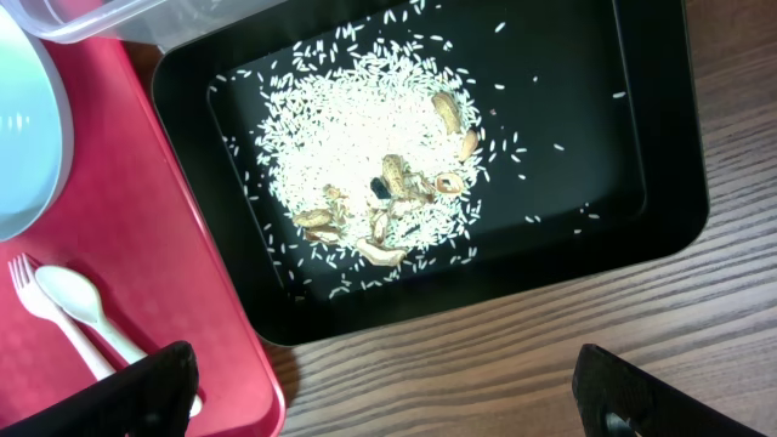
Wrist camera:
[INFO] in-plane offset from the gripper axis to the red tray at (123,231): left 19.1 cm, then down 5.5 cm
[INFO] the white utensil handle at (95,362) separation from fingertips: 32.2 cm
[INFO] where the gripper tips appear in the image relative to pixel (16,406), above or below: above
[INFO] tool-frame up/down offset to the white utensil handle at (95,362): down 16.0 cm
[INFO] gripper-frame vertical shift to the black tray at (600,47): up 6.7 cm
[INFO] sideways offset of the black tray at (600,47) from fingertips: right 12.2 cm
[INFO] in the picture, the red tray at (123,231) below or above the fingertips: above
